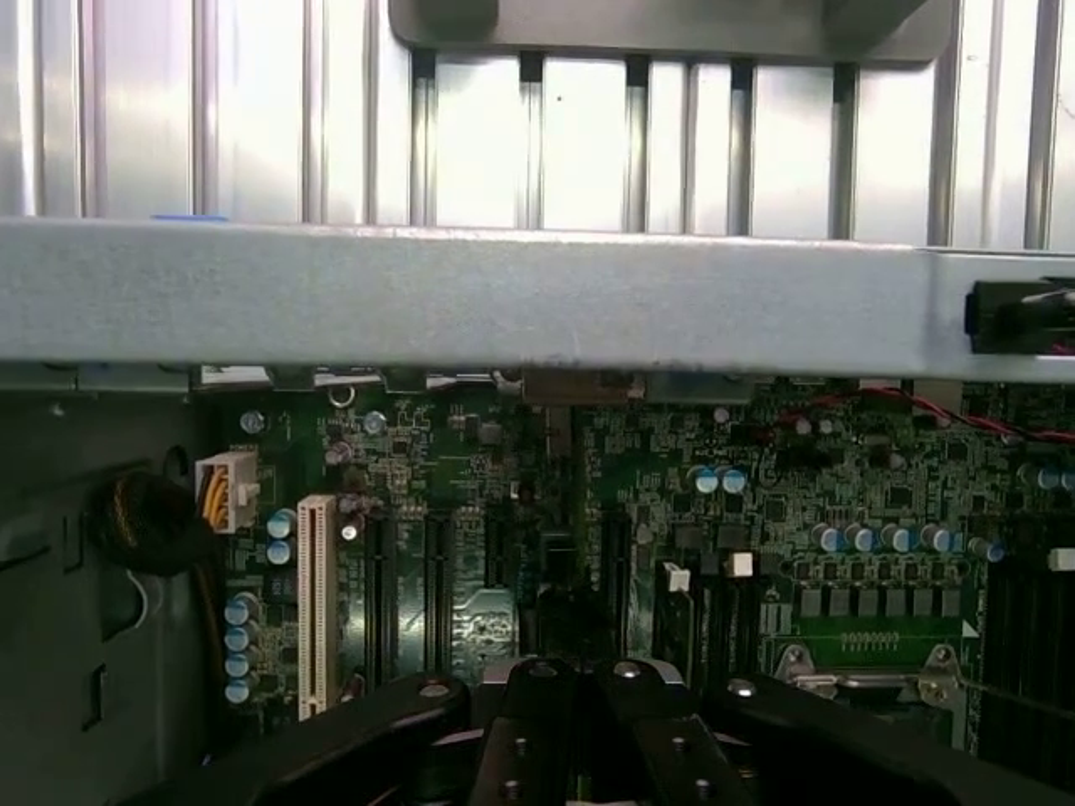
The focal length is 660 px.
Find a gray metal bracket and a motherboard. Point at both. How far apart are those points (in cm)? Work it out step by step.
Gray metal bracket: at (867, 32), depth ≈ 24.1 cm
Motherboard: at (803, 533), depth ≈ 23.6 cm
Offset across the image ≈ 18.5 cm
Depth offset = 24.1 - 23.6 = 0.5 cm
Total distance = √(offset across the image² + depth offset²) = √(18.5² + 0.5²) = 18.5 cm
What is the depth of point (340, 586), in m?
0.228
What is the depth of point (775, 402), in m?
0.232
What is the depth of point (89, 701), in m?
0.168
